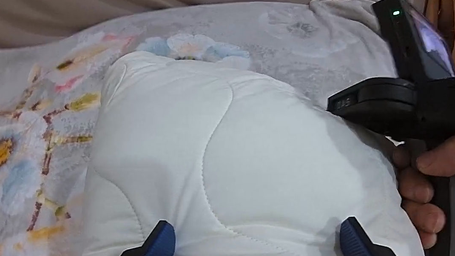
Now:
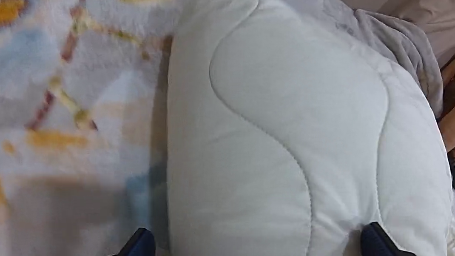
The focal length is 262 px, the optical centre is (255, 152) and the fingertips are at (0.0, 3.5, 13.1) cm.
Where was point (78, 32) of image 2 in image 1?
[51, 150]
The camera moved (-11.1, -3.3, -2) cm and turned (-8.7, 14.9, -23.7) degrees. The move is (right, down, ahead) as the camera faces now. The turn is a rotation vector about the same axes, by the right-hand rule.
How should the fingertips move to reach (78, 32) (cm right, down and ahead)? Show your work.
Match in image 1: (51, 150)
Lens distortion: too large to triangulate
Depth by eye ~ 19.3 cm
Right of the camera ~ -17.2 cm
Down from the camera ~ -11.7 cm
Offset = (right, down, depth) - fingertips = (-17.2, -11.7, 19.3) - (0.0, 3.5, 13.1) = (-17.2, -15.2, 6.2) cm
Between the fingers? no
